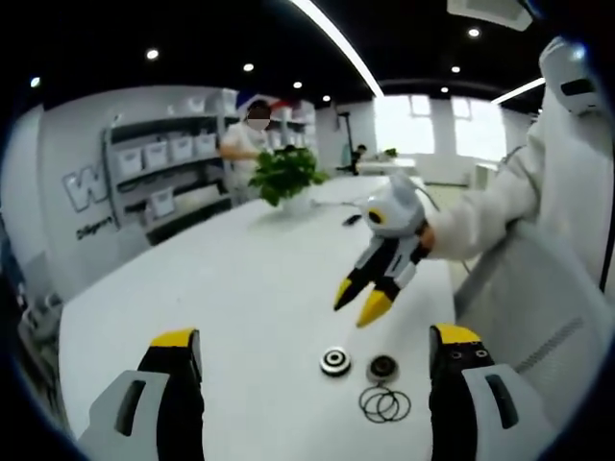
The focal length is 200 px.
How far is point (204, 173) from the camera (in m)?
2.468
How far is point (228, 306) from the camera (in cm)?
38.9
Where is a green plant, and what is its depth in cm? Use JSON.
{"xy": [286, 170], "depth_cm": 80.4}
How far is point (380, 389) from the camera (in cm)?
19.7
